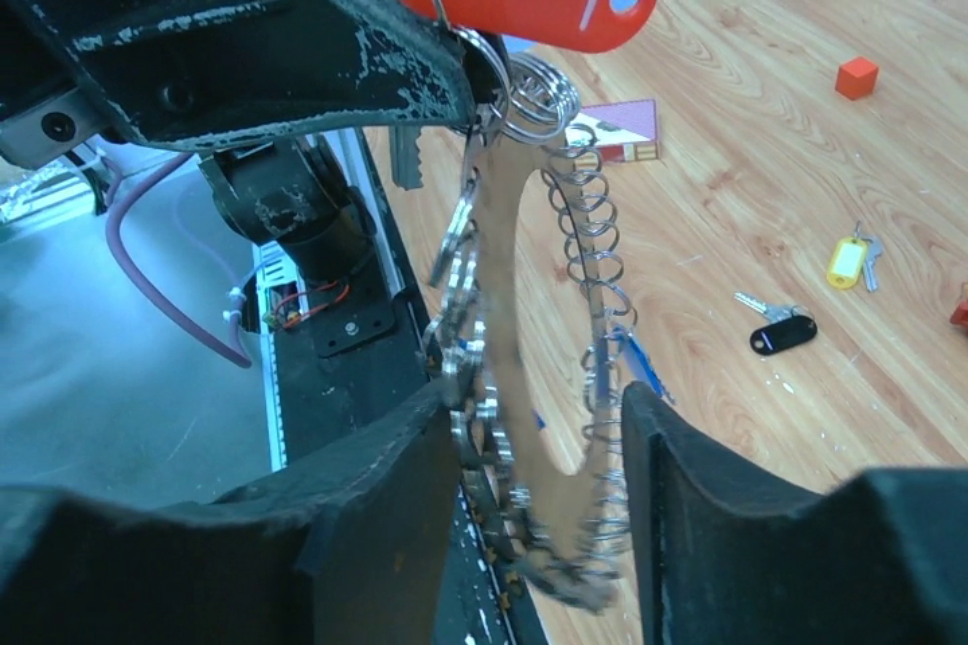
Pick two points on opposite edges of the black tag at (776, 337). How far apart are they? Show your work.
True span: about 4.9 cm
Endpoints: (751, 347), (815, 322)
Span in the image = sqrt((815 - 751)^2 + (347 - 322)^2) = 69 px
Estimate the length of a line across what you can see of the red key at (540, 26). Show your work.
True span: about 3.2 cm
Endpoints: (468, 26), (641, 26)
Span in the image = 641 - 468 = 173 px
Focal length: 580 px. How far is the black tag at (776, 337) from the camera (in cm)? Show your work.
Depth = focal length * true span / span in the image = 580 * 4.9 / 69 = 41.2 cm
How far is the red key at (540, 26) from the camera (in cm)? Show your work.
Depth = focal length * true span / span in the image = 580 * 3.2 / 173 = 10.7 cm
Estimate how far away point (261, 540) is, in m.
0.045
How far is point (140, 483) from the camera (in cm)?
43.8
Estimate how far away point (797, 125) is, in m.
0.534
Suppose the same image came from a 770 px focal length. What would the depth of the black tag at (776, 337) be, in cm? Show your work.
Depth = focal length * true span / span in the image = 770 * 4.9 / 69 = 54.7 cm
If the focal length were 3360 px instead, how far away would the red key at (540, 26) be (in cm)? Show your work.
Depth = focal length * true span / span in the image = 3360 * 3.2 / 173 = 62.2 cm
